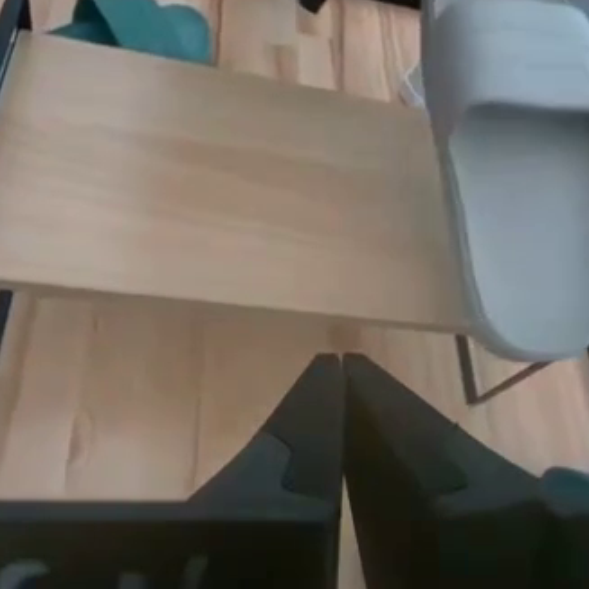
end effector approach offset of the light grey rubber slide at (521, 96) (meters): 0.232
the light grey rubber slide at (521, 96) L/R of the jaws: right
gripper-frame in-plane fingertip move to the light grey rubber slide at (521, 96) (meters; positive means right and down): (0.113, -0.034)
